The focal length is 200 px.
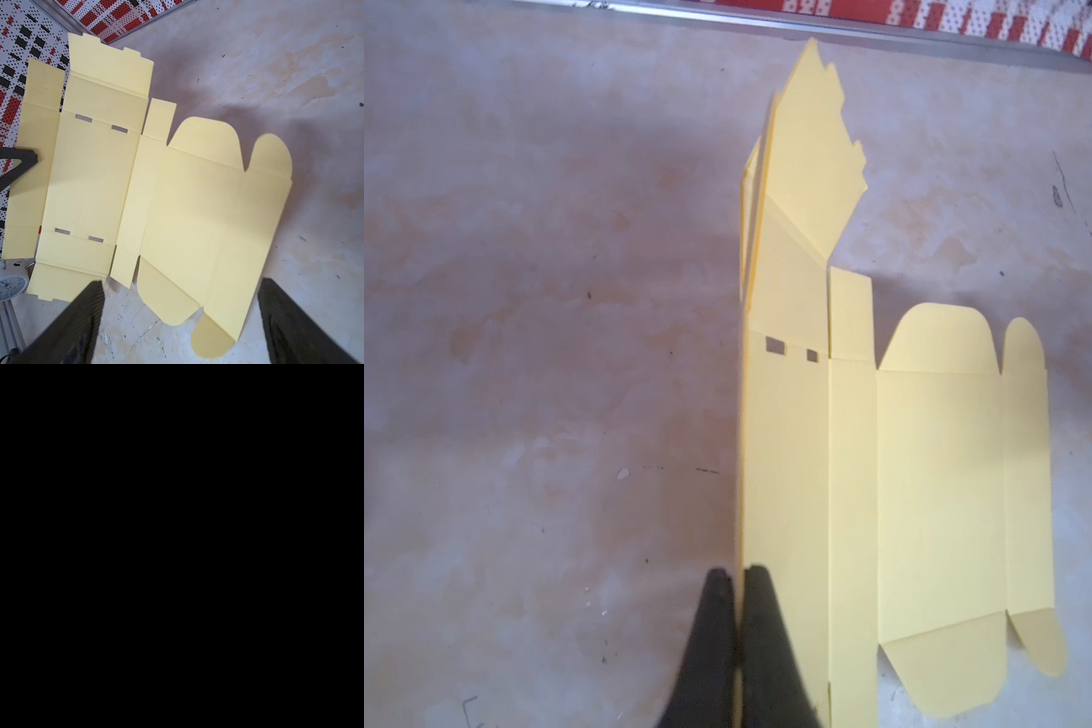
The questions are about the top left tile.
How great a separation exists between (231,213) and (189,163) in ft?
0.223

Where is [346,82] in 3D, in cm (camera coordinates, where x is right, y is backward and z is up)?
(15.5, -19.3, 8.8)

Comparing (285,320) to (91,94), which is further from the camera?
(91,94)

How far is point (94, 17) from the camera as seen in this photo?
559 mm

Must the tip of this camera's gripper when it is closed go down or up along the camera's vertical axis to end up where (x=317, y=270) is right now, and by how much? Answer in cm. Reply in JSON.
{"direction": "down", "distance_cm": 1.9}

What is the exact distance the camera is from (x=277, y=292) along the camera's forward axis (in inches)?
3.27

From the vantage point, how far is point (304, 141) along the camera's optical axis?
202 millimetres

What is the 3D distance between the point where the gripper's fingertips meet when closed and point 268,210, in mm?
115

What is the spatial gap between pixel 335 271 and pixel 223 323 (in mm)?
107

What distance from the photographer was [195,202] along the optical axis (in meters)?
0.222

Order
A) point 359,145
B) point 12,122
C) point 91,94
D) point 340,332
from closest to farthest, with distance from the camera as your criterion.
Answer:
point 340,332 < point 359,145 < point 91,94 < point 12,122

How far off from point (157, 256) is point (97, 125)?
0.167 meters

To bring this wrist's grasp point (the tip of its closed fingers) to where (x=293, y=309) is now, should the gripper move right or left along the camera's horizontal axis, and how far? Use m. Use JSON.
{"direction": "right", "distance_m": 0.043}

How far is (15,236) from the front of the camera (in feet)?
0.834

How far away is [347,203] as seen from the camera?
17.0cm

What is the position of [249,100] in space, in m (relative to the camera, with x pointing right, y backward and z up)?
(0.083, -0.251, 0.094)

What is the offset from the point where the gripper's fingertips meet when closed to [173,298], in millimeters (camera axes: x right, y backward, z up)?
(-6, -136, -73)

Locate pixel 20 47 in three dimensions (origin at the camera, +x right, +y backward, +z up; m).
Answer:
(-0.426, -0.523, 0.334)

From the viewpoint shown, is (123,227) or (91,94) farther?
(123,227)

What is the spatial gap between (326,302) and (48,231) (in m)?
0.305

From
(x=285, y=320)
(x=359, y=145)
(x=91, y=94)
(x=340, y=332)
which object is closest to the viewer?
(x=285, y=320)

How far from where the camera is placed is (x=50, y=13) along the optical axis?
0.545 metres

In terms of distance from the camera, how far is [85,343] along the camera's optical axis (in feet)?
0.262

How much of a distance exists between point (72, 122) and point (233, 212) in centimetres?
21.2

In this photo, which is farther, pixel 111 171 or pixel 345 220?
pixel 111 171

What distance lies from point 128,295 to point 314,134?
11.51 inches

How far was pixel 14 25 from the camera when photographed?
50.8cm
